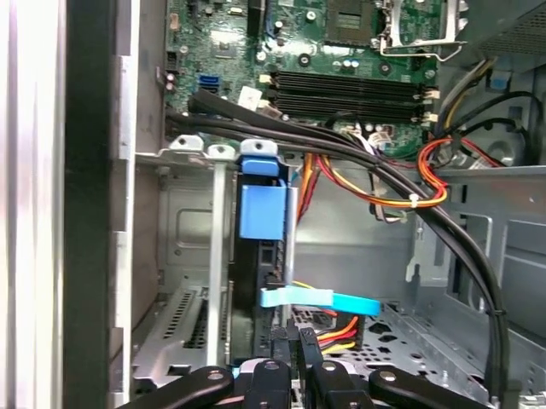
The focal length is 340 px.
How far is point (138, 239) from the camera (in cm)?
24.6
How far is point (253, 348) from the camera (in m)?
0.175
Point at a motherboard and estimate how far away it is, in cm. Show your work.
Position in the image: (302, 60)
Edge pixels: (166, 41), (432, 86)
Span in pixels = sqrt((432 - 166)^2 + (86 - 41)^2) = 270 px
True span ≈ 24.2 cm
Depth = focal length * true span / span in pixels = 340 * 24.2 / 270 = 30.5 cm
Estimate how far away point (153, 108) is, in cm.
26.1
